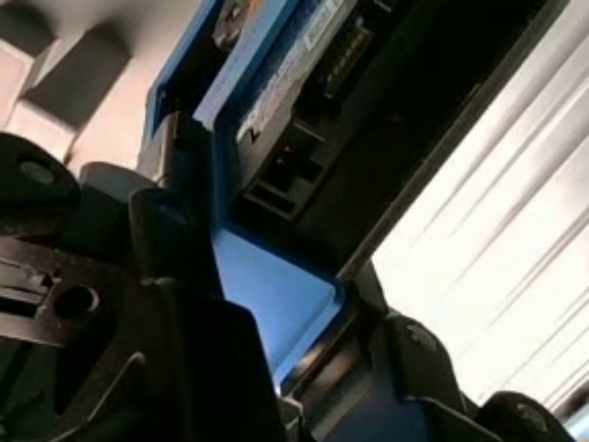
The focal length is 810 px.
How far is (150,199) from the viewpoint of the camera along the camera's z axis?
11.6 cm

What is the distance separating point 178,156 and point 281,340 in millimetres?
38

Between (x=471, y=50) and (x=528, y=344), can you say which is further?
(x=528, y=344)

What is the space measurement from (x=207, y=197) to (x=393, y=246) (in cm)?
40.8

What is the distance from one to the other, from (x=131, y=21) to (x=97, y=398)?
1.297 feet

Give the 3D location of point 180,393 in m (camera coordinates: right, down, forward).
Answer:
(-0.012, 0.018, 0.081)

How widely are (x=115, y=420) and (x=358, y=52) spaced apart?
0.07 metres

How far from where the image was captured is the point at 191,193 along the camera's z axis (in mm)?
135

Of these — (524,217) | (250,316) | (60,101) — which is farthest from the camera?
(524,217)

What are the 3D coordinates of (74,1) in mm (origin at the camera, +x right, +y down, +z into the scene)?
(-125, -125, 455)

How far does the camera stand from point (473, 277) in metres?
0.55

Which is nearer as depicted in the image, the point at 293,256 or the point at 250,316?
the point at 250,316

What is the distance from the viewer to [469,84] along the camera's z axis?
0.435 ft

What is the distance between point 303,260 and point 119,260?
1.48 inches

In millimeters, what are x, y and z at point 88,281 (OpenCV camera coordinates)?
(-29, 8, 110)

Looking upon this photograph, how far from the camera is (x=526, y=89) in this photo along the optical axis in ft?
1.60

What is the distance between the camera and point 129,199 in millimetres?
118

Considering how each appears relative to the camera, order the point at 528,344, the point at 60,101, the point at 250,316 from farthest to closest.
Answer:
the point at 528,344 → the point at 60,101 → the point at 250,316

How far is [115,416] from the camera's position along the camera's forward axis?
0.276 feet

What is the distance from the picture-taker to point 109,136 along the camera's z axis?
490 mm

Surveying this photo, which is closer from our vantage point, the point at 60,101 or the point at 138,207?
the point at 138,207

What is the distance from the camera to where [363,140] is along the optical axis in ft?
0.44

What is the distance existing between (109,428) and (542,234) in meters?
0.48
